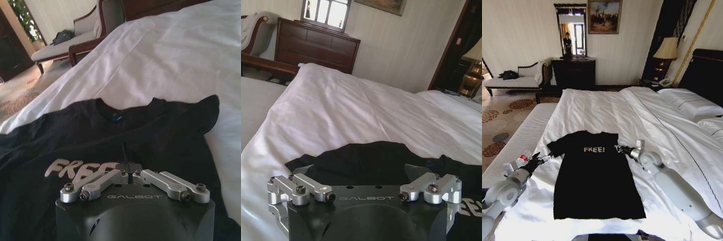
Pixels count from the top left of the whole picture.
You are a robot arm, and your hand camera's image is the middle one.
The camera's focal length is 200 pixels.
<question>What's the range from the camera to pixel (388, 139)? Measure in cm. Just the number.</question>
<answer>67.9</answer>
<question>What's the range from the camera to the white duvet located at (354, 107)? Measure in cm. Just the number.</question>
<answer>87.5</answer>
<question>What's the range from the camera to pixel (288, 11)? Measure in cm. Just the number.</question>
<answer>297.1</answer>
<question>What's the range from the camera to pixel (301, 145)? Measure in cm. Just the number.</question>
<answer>49.9</answer>
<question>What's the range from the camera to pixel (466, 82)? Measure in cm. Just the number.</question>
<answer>255.3</answer>
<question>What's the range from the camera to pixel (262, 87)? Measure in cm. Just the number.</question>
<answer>127.7</answer>
